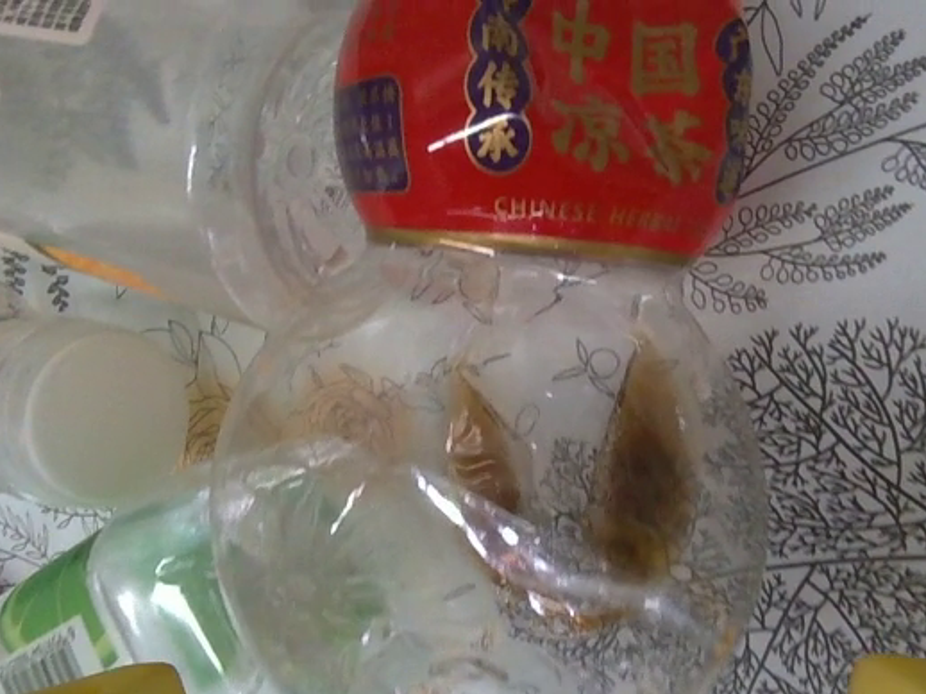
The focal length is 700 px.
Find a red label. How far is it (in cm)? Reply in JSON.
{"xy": [553, 124], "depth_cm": 7.6}
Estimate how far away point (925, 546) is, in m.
0.112
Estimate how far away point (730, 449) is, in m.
0.122
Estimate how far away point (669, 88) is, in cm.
7.9
